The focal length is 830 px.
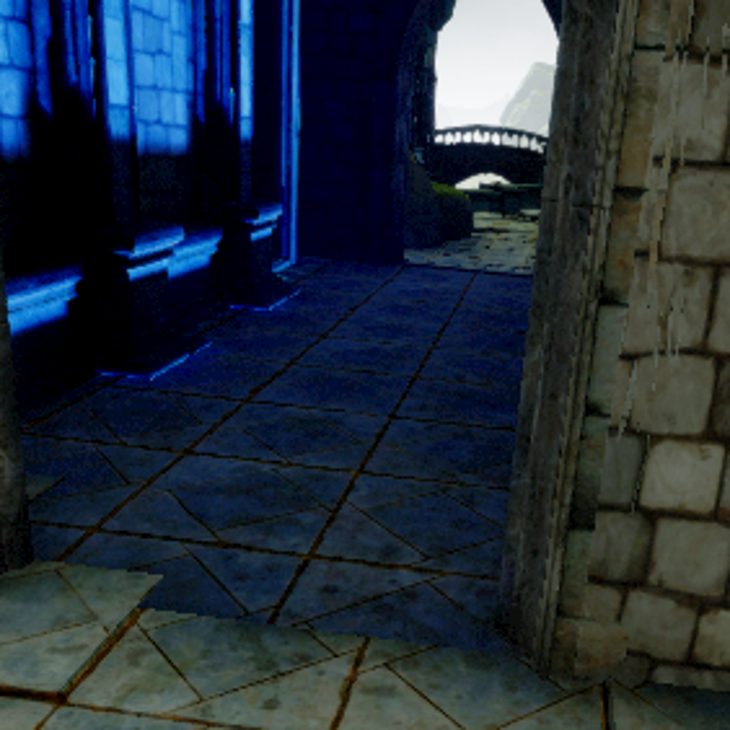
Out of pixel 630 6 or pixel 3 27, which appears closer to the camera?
pixel 630 6

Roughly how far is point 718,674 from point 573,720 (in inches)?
27.0

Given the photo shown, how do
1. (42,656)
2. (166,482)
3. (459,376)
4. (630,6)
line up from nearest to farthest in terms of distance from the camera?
(630,6)
(42,656)
(166,482)
(459,376)

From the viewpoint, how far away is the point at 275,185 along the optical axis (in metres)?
13.4

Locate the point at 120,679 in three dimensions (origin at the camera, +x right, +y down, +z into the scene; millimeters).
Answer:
(-987, 1311, 3472)

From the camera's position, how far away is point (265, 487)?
531 centimetres

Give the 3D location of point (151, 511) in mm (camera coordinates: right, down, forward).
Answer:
(-1206, 872, 4946)

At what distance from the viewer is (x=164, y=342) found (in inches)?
313

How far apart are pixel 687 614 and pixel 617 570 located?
36 cm

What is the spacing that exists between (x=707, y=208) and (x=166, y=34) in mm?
7578

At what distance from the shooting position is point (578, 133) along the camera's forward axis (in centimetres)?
308

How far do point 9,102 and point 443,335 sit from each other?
15.9 feet

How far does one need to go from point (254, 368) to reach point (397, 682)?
15.6 feet

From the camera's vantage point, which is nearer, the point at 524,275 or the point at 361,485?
the point at 361,485

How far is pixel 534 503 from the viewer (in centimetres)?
348

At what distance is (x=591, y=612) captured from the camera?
338 centimetres

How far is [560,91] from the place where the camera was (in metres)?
3.14

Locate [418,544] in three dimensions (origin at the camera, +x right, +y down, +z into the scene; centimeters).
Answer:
(32, 103, 461)

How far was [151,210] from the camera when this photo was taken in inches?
358

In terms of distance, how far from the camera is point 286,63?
510 inches

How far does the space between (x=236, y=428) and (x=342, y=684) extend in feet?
10.3

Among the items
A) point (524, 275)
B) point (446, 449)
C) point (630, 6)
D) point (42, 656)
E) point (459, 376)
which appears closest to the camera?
point (630, 6)

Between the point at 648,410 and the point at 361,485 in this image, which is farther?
the point at 361,485
